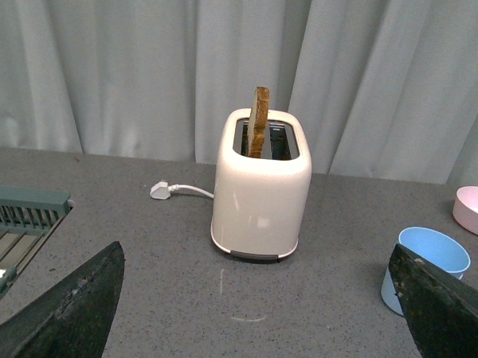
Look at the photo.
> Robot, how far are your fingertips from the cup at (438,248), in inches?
Approximately 16.6 inches.
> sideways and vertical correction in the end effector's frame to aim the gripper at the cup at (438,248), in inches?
10.8 inches to the right, then 8.0 inches down.
